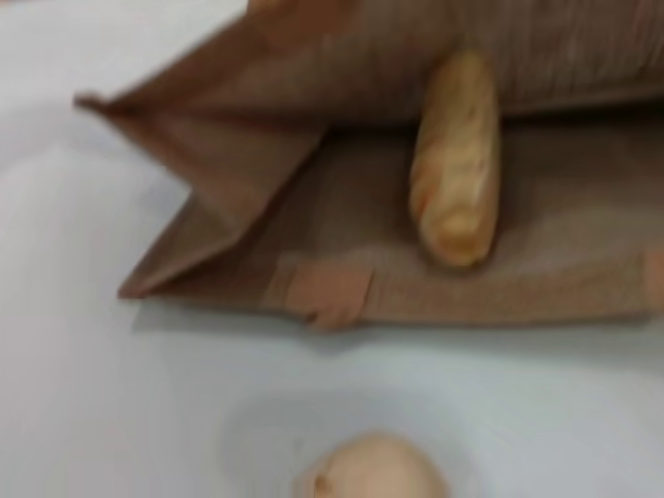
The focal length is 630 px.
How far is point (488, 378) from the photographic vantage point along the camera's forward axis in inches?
9.25

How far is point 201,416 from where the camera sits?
9.43 inches

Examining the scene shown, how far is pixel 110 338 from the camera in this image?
0.883ft

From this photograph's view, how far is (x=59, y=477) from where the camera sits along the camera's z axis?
0.23 metres

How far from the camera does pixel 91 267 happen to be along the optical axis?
299 millimetres

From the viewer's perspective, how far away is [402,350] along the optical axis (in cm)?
24.7

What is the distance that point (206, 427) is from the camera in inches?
9.30

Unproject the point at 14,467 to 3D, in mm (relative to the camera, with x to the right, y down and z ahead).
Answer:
(-120, 80, 235)

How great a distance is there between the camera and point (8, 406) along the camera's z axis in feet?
0.83

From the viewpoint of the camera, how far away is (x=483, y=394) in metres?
0.23
